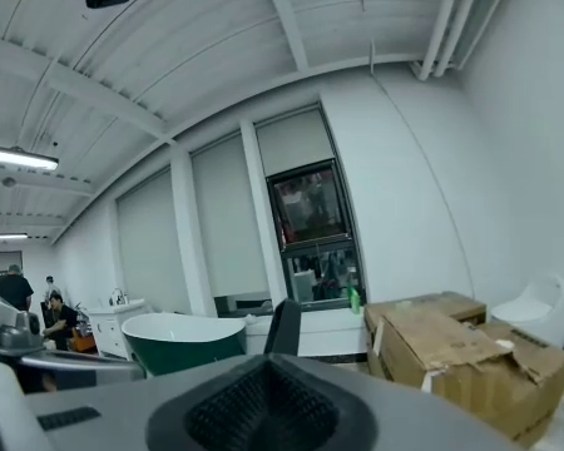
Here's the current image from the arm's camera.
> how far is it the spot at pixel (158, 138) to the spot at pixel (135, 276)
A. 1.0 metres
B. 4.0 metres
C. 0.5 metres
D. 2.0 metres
D
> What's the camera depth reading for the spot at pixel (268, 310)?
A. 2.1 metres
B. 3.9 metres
A
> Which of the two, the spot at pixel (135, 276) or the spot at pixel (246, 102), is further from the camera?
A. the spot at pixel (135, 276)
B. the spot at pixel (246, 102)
A
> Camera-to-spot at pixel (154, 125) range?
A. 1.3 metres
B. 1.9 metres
B
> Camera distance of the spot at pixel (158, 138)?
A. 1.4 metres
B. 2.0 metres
B
